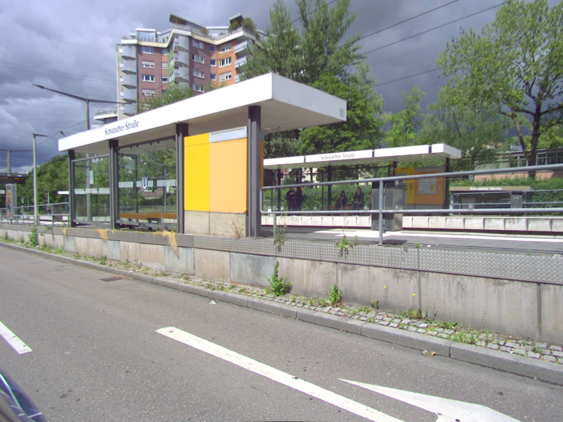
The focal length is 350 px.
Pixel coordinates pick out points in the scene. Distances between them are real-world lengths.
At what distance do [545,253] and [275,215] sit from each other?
12.0 ft

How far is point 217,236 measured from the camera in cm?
685

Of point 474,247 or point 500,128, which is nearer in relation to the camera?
point 474,247

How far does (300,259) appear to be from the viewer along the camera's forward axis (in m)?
5.51

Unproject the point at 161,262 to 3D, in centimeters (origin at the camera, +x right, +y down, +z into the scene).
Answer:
(-286, 119, 836)

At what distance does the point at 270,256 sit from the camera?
5.96 m

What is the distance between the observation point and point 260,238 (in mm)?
6118

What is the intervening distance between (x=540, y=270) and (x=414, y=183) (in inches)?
483

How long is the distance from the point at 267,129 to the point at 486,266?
172 inches

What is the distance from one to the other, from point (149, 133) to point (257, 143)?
161 inches

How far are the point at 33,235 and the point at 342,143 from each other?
28.6 metres

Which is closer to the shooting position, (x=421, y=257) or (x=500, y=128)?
(x=421, y=257)

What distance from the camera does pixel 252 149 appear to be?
624 cm

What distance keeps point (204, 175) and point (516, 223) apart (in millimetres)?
9804

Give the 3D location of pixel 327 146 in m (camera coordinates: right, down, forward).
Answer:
(4.59, -6.31, 35.03)

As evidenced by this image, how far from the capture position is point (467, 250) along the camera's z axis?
153 inches

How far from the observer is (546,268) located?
3.40 meters

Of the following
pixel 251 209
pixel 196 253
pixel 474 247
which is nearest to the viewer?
pixel 474 247

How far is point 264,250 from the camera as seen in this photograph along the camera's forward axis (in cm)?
598

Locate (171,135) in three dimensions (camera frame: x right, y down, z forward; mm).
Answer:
(-2541, -1691, 8090)

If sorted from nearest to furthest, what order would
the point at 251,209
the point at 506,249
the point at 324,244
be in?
the point at 506,249, the point at 324,244, the point at 251,209

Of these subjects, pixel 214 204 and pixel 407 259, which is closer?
pixel 407 259

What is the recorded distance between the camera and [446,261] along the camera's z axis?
4.01 metres
